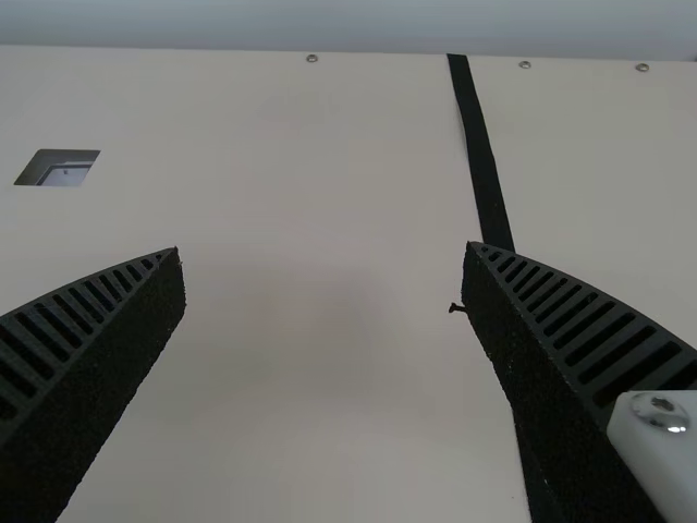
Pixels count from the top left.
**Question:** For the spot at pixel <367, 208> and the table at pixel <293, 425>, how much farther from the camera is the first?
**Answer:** 106 millimeters

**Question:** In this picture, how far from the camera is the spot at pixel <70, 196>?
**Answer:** 373 millimeters

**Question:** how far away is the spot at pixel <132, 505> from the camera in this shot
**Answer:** 231 millimeters

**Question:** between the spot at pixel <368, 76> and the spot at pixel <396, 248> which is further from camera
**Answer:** The spot at pixel <368, 76>

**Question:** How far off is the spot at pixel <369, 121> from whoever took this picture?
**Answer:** 434 millimeters

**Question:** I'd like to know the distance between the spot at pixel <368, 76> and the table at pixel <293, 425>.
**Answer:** 387 millimeters

